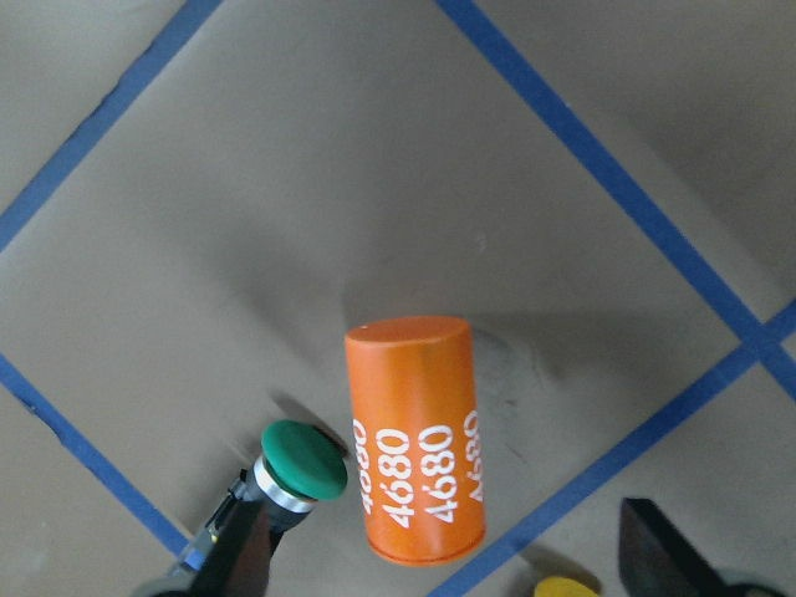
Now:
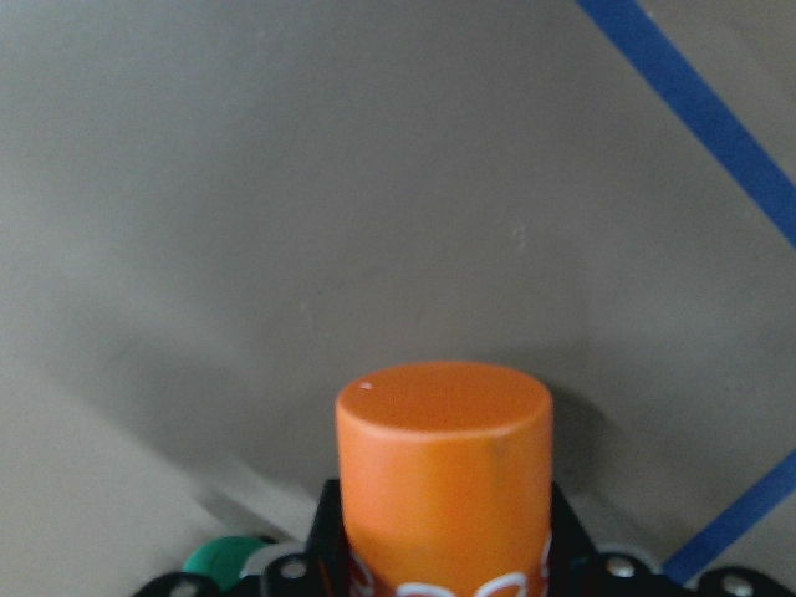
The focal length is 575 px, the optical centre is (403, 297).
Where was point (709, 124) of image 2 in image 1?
[606, 175]
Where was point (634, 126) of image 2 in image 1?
[557, 173]
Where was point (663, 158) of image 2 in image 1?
[576, 195]
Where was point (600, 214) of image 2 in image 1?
[533, 229]
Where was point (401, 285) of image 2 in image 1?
[402, 269]
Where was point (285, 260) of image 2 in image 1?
[328, 248]
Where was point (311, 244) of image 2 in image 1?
[346, 239]
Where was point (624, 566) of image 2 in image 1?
on the gripper
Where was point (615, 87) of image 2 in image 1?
[545, 148]
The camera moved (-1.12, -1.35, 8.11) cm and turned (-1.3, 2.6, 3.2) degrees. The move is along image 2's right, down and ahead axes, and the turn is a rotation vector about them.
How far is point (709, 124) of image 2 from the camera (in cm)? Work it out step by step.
Match in image 1: (606, 175)
Lens distortion: small
Corrected for the turn = (606, 175) rotated by (1.3, -2.6, -3.2) degrees = (571, 153)
Parallax in x = 571 - 709 = -138 px
Pixels from centre = 571 - 403 = 168 px
Depth = (focal length * move right - pixels from centre * move ahead) / parallax = (575 * (-1.12) - 168 * 8.11) / (-138) = (-644 - 1362.48) / (-138) = -2006.48 / (-138) = 14.5 cm
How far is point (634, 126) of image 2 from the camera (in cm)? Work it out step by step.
Match in image 1: (557, 173)
Lens distortion: small
Corrected for the turn = (557, 173) rotated by (1.3, -2.6, -3.2) degrees = (523, 153)
Parallax in x = 523 - 634 = -111 px
Pixels from centre = 523 - 403 = 120 px
Depth = (focal length * move right - pixels from centre * move ahead) / parallax = (575 * (-1.12) - 120 * 8.11) / (-111) = (-644 - 973.2) / (-111) = -1617.2 / (-111) = 14.6 cm
